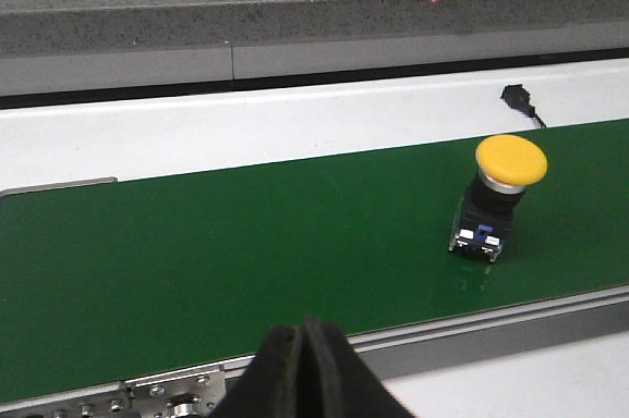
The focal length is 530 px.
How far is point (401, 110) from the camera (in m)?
0.548
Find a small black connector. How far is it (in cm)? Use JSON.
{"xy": [515, 95], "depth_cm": 55.4}
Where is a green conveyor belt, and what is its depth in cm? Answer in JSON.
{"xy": [122, 280], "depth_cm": 32.1}
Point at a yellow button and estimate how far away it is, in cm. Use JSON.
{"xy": [510, 160], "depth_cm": 29.9}
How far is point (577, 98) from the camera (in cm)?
57.5
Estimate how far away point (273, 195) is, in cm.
36.9
